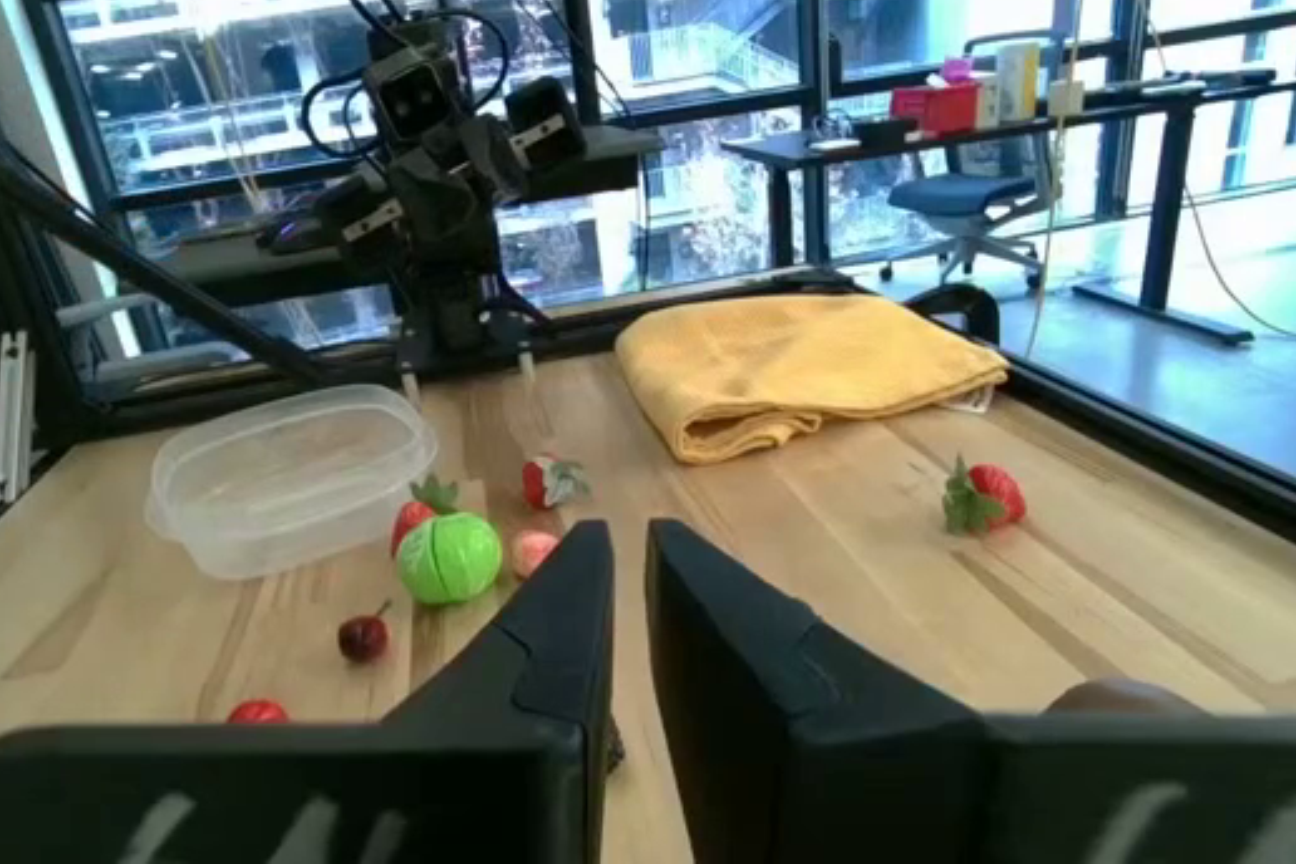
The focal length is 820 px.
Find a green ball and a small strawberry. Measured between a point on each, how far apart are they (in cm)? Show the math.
Green ball: at (450, 551), depth ≈ 40.2 cm
Small strawberry: at (985, 503), depth ≈ 40.4 cm
Offset across the image ≈ 26.7 cm
Depth offset = 40.4 - 40.2 = 0.2 cm
Distance = √(offset across the image² + depth offset²) = √(26.7² + 0.2²) = 26.7 cm
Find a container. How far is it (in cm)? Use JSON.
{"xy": [322, 440], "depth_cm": 63.4}
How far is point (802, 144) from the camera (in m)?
2.410
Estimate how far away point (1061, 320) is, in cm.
291.1
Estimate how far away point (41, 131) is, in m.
2.824
